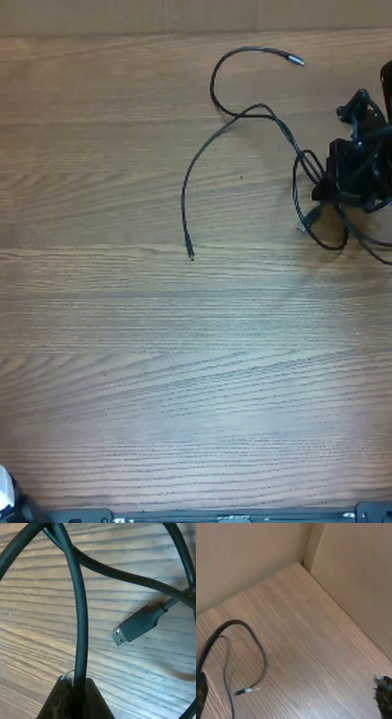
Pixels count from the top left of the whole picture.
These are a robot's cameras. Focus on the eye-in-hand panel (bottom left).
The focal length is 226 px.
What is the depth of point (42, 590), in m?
0.199
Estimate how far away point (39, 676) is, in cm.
23.4
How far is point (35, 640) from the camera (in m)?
0.222
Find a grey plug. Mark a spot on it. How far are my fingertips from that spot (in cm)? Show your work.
Where the fingertips would meet: pixel (80, 688), depth ~ 9.5 cm
Grey plug: pixel (133, 629), depth ~ 15.9 cm
Forward = object depth - fingertip depth = 15.9 - 9.5 = 6.4 cm
Right of the fingertips ~ 3.8 cm
Down from the fingertips ~ -1.8 cm
Total distance = sqrt(forward**2 + right**2 + down**2) = sqrt(6.4**2 + 3.8**2 + (-1.8)**2) = 7.7 cm
